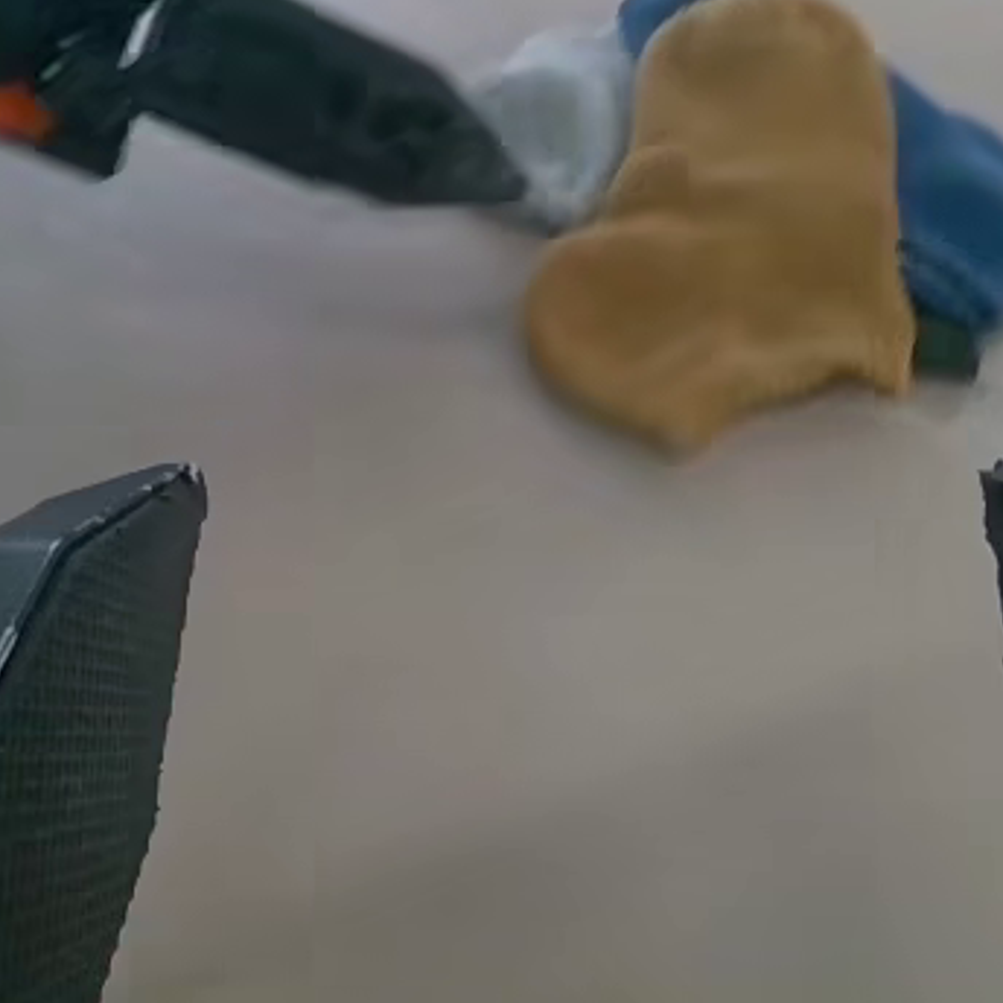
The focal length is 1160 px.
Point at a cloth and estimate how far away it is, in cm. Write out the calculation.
Location: (730, 284)
Opposite edges: (570, 235), (892, 200)
Span in pixels = √((892 - 570)² + (235 - 200)²) = 324 px
Real span ≈ 8.6 cm
Distance = focal length · real span / span in pixels = 1160 · 8.6 / 324 = 30.8 cm
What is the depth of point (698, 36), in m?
0.342
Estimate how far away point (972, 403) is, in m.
0.295
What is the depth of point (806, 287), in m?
0.286
